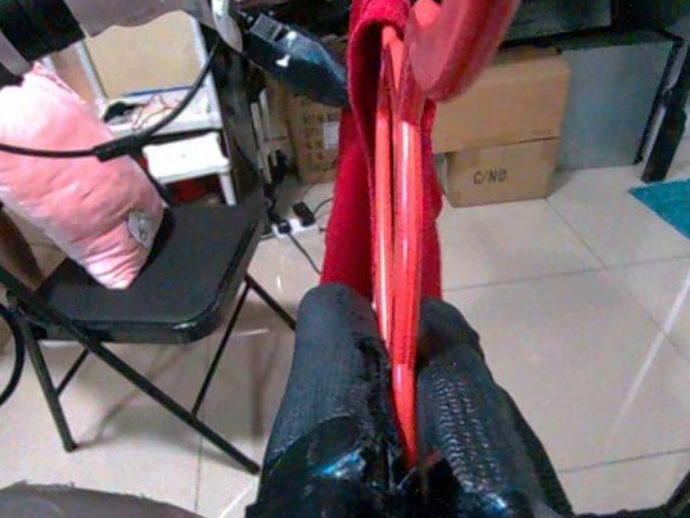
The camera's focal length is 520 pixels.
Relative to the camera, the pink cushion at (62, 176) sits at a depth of 0.850 m.
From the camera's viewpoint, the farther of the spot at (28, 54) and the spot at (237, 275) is the spot at (237, 275).
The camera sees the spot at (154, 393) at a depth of 0.952 m.
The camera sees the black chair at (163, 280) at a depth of 0.944 m.
